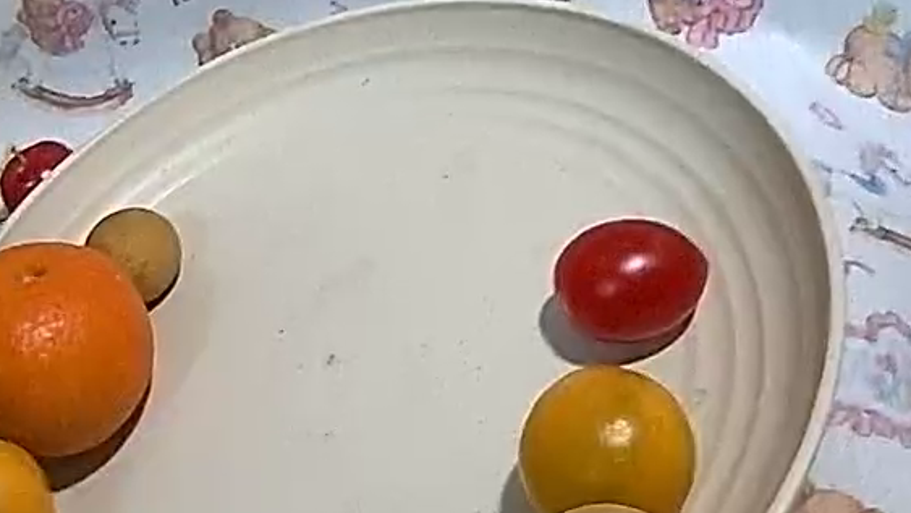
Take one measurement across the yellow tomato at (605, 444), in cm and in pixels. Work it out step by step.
Real size ≈ 2.8 cm
Edge pixels: (519, 440), (695, 449)
Size in pixels = √((695 − 519)² + (449 − 440)²) = 176 px
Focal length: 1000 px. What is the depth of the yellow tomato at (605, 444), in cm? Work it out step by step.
Depth = focal length × real size ÷ size in pixels = 1000 × 2.8 ÷ 176 = 15.9 cm
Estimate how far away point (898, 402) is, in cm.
18.9
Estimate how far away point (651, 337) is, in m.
0.186
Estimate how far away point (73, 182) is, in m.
0.223
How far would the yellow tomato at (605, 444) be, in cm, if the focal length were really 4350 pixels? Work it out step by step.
Depth = focal length × real size ÷ size in pixels = 4350 × 2.8 ÷ 176 = 69.2 cm
